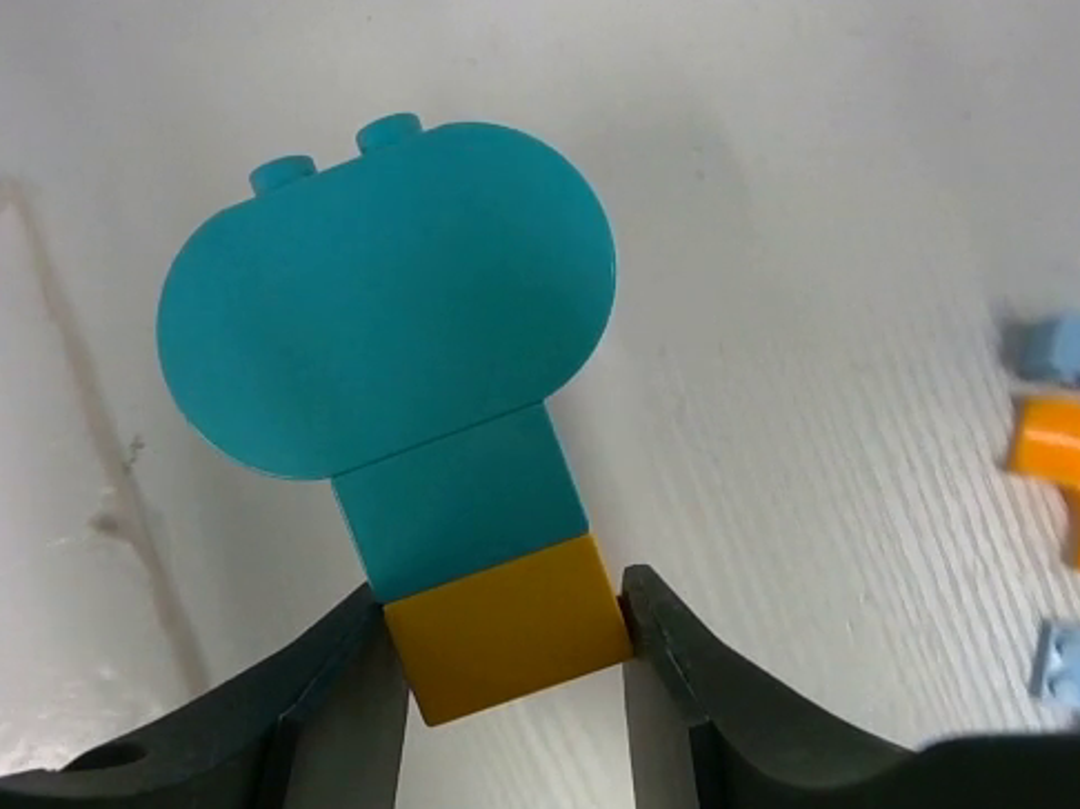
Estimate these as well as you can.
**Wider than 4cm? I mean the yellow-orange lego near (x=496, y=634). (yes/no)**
No

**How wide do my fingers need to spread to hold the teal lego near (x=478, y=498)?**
1.9cm or so.

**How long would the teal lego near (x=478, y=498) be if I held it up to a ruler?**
3.1cm end to end.

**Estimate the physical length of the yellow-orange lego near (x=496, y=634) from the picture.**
3.1cm or so.

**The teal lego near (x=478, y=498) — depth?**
It's 12.2cm away.

